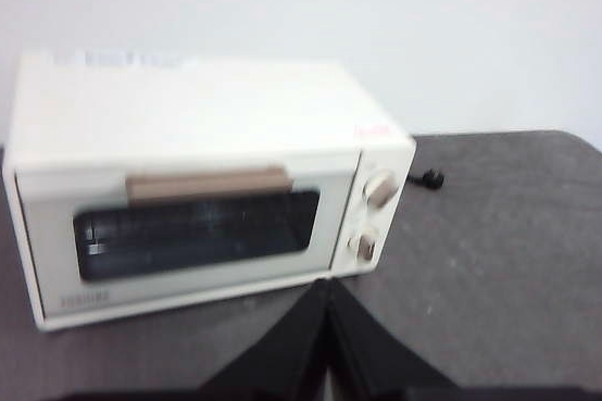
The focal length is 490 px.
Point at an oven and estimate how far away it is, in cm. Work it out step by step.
Location: (200, 189)
Edge pixels: (8, 197), (398, 127)
Apparent size = √((398 - 8)² + (197 - 127)²) = 396 px
Real size ≈ 35.4 cm
Depth = focal length × real size / apparent size = 490 × 35.4 / 396 = 43.8 cm
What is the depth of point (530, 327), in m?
0.610
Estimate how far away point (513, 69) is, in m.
0.975
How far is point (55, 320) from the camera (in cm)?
46.0
